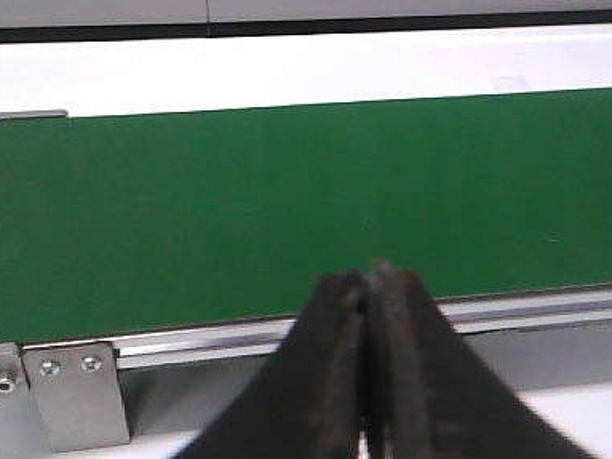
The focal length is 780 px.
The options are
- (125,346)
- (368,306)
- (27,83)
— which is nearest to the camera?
(368,306)

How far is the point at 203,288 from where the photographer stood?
340 millimetres

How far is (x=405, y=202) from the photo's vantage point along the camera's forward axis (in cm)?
38.0

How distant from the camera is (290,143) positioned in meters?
0.413

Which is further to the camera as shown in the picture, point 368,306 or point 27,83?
point 27,83

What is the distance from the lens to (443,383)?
0.085 m

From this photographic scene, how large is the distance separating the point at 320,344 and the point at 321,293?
15 mm

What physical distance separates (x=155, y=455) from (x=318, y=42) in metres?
0.360

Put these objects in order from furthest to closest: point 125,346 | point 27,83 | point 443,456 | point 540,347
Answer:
point 27,83
point 540,347
point 125,346
point 443,456

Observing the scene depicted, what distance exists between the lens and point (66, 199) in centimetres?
38.0

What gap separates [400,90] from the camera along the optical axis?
56.9 centimetres

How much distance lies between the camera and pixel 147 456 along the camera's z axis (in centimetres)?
36.2

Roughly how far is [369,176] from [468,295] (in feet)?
0.285

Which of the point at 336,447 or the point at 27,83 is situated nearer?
the point at 336,447

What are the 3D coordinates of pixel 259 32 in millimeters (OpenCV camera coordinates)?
(-38, -159, 628)

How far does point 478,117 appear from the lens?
432 millimetres

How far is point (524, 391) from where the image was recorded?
0.385 metres

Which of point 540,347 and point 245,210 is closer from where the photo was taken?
point 245,210

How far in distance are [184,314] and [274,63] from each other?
0.309m

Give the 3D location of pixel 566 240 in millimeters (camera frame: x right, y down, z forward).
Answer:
(121, 5, 360)

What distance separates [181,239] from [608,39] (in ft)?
1.431

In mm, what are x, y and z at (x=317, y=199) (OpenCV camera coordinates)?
(5, -15, 381)

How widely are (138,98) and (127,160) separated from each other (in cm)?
16.7
